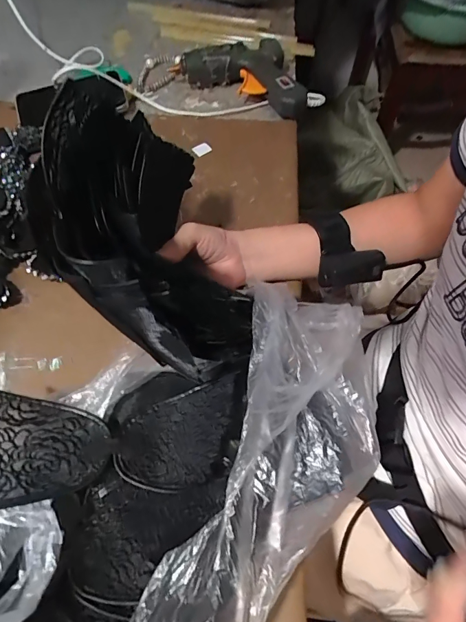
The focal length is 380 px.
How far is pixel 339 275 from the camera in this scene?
377mm

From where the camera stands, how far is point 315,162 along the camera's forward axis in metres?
1.103

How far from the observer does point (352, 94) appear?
3.962 feet

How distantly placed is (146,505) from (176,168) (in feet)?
0.982

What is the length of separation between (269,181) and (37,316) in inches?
13.10

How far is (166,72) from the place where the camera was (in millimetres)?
611

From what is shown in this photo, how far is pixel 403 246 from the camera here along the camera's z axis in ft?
1.387

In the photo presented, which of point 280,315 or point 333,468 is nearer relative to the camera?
point 333,468

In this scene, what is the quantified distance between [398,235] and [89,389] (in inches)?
13.95

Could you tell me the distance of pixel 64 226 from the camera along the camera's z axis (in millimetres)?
267

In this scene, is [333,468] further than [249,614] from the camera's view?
Yes

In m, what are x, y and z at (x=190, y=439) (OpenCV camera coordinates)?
(-0.036, 0.108, 0.323)

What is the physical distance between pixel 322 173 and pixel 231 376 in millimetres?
951

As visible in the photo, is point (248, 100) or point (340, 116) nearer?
point (248, 100)

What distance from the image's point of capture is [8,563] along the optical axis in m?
0.262

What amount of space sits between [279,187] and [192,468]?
1.203 ft

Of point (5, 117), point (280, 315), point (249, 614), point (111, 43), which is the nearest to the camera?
point (249, 614)

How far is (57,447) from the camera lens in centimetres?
31.2

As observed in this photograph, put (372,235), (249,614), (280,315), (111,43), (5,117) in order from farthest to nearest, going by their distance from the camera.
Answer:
(111,43), (5,117), (372,235), (280,315), (249,614)

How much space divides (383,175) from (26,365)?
40.90 inches

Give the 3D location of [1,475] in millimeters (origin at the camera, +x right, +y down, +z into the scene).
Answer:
(-172, 122, 284)

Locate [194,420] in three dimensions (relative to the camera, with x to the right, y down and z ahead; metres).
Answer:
(-0.034, 0.094, 0.331)

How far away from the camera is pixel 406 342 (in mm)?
389
